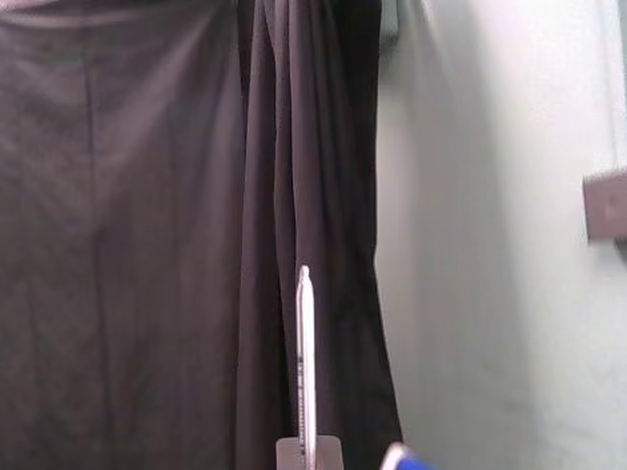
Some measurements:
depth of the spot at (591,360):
767mm
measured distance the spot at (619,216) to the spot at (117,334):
1017mm
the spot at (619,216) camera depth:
688mm
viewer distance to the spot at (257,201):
1086mm
